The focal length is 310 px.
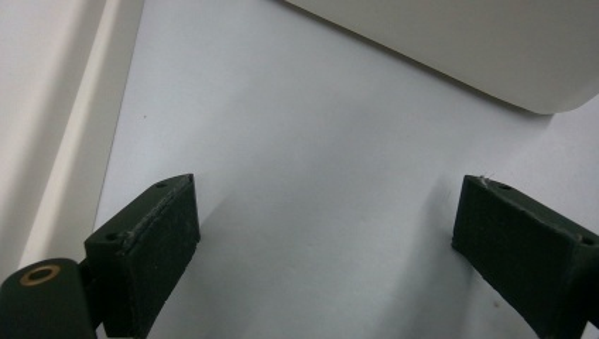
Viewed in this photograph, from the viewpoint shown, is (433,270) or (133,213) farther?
(433,270)

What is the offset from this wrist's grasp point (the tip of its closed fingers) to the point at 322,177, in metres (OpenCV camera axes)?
(-0.001, -0.005, 0.001)

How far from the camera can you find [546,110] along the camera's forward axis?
11.6 cm

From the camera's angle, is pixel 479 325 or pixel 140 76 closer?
pixel 479 325

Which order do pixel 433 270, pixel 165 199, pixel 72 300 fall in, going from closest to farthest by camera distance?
pixel 72 300 → pixel 165 199 → pixel 433 270

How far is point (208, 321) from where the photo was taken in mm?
90

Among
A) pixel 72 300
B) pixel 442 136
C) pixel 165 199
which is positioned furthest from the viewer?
pixel 442 136

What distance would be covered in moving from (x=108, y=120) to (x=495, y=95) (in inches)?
6.06

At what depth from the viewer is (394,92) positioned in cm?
13.1

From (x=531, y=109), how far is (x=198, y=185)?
0.132m

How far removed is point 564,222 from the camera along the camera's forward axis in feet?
0.211

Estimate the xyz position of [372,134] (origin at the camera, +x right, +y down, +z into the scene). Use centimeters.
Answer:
(2.9, -1.4, 12.2)

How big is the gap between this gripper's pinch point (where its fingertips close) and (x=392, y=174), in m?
0.026

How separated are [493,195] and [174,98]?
12.1cm

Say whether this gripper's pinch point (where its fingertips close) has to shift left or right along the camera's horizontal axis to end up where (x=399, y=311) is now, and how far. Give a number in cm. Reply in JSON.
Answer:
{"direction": "right", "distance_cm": 2.1}

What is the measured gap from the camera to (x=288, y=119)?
0.125 metres

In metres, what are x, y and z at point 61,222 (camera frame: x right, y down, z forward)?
(-0.076, 0.017, 0.097)

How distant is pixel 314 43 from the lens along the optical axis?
0.143 meters

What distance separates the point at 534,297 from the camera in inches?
2.61

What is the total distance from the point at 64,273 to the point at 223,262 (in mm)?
51

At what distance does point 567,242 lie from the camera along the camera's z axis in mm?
60

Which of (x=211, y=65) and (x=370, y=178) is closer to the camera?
(x=370, y=178)

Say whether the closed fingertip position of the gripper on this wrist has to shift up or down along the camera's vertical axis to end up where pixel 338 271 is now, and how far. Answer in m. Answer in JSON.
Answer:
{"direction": "down", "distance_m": 0.026}

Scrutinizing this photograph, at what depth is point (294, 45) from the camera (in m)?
0.142

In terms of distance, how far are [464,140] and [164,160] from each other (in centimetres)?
11.5

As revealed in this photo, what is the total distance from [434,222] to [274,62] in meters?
0.094

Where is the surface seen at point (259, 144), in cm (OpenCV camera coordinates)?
(-1.6, -1.0, 12.0)
